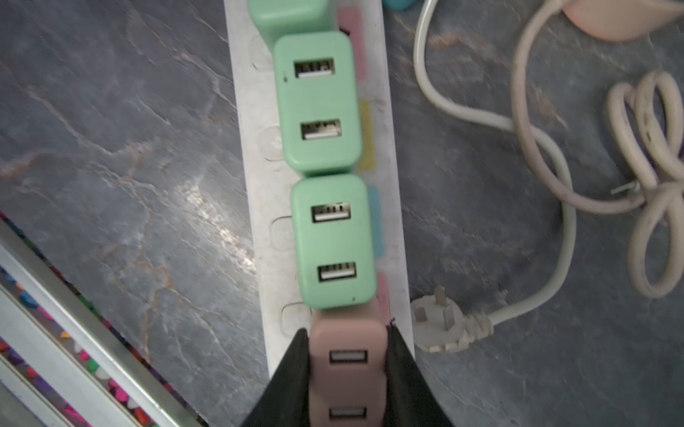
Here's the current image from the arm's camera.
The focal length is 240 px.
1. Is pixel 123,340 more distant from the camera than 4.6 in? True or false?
true
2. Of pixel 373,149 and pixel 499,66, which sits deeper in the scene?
pixel 499,66
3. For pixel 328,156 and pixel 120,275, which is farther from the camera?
pixel 120,275
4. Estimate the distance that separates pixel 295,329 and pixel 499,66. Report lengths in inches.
7.7 in
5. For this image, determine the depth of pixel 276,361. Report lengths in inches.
4.8 in
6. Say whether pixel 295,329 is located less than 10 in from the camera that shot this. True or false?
true
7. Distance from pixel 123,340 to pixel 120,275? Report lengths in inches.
1.6 in
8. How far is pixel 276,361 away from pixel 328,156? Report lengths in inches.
4.0 in
